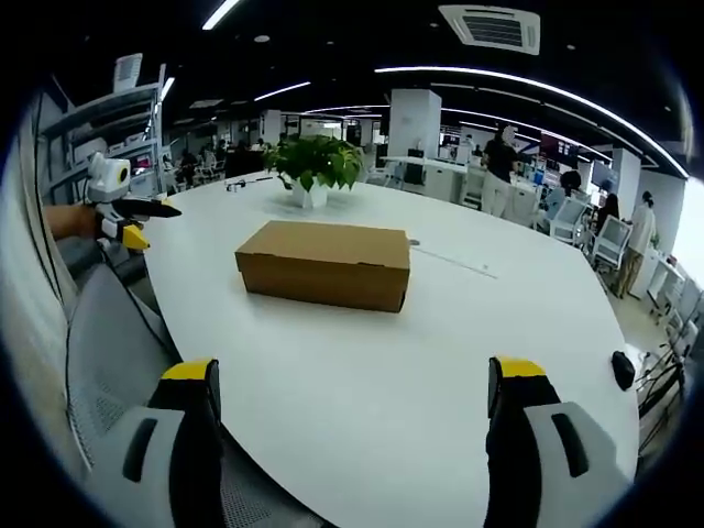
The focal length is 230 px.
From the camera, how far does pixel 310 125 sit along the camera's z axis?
5607 mm

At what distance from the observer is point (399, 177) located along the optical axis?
479.4cm

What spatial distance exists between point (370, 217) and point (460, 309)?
498mm

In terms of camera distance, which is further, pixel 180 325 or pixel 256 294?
pixel 256 294

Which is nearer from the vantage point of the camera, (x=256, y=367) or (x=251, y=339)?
(x=256, y=367)

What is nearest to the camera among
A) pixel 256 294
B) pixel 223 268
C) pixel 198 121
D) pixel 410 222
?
pixel 256 294

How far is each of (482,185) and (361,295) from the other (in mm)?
3012

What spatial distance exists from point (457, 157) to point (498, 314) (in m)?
5.357

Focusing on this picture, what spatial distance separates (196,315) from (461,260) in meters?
0.617

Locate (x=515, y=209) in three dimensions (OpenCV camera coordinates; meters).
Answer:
(2.009, -0.631, 2.319)

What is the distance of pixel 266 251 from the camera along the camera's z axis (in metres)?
0.372

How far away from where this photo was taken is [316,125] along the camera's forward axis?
5.649m

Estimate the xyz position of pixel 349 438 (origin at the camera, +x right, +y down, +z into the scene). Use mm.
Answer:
(-5, 197, 202)

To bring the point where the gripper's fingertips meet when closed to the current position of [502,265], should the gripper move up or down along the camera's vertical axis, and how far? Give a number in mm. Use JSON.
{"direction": "up", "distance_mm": 41}

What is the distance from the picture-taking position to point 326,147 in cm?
75.0

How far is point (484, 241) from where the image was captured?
672 mm

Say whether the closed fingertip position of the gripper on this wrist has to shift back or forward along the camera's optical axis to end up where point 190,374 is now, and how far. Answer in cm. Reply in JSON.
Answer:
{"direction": "back", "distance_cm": 5.4}

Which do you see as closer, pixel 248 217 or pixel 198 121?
pixel 248 217

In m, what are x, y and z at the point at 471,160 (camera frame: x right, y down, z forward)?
(2.726, -2.320, 4.504)

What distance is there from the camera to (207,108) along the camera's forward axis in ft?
14.542

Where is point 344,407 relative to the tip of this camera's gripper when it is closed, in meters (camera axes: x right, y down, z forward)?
(-0.021, 0.121, 0.110)

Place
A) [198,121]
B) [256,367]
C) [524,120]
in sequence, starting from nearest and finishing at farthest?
1. [256,367]
2. [524,120]
3. [198,121]

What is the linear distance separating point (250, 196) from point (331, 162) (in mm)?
552

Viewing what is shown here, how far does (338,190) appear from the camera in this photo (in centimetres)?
113.5

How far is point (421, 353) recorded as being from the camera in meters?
0.311

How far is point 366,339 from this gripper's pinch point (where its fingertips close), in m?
0.218

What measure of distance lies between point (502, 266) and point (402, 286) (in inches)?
14.70
